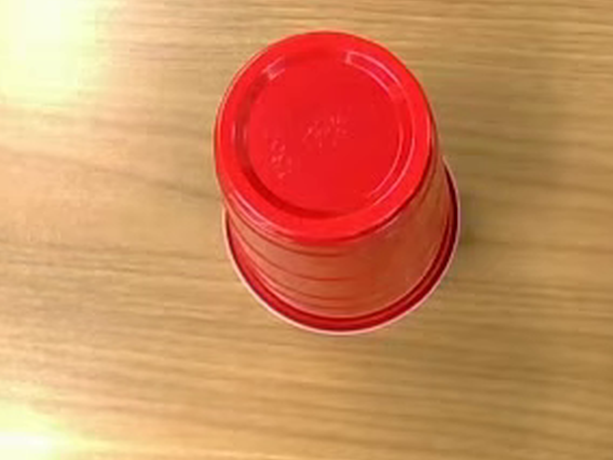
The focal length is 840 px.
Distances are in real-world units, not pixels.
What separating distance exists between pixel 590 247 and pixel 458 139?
0.070 meters

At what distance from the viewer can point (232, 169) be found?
0.236 m

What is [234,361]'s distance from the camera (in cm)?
34.1

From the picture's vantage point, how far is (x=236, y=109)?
24.0cm

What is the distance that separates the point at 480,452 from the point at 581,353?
0.057 meters

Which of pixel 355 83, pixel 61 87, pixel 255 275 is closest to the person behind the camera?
pixel 355 83

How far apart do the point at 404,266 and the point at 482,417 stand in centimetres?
8.4

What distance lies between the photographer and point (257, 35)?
0.366 m

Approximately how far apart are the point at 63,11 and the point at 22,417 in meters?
0.175

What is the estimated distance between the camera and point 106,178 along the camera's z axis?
35.9cm

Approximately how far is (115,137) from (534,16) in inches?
7.41

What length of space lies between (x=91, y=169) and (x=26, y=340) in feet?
0.246

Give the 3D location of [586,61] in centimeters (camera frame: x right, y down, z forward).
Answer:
(12.0, -7.3, 35.2)

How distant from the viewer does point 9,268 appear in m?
0.356

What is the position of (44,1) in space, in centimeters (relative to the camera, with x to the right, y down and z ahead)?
(-11.6, -10.2, 37.7)

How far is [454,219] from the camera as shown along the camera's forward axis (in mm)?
340

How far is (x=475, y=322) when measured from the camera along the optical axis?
33.6cm

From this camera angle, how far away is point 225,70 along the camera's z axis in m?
0.364

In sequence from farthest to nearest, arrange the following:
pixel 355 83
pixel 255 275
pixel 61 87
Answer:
pixel 61 87 > pixel 255 275 > pixel 355 83

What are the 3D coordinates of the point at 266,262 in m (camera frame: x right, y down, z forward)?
(-0.013, 0.011, 0.279)

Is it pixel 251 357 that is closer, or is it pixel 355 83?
pixel 355 83
